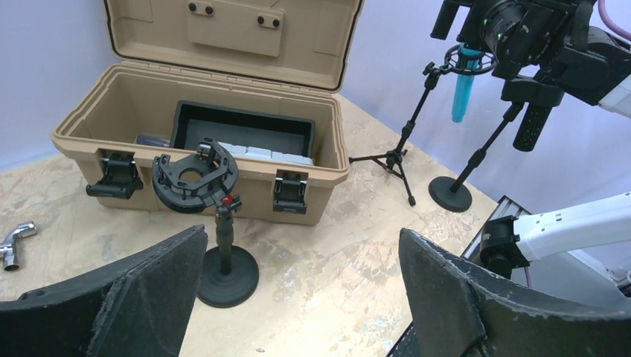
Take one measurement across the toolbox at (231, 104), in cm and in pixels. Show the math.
True span ≈ 44.7 cm
Opposite edges: (87, 93), (341, 113)
Apparent span = √((341 - 87)² + (113 - 93)²) = 255 px
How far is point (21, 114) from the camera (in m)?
0.58
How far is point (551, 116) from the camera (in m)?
0.69
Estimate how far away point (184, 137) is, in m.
0.65
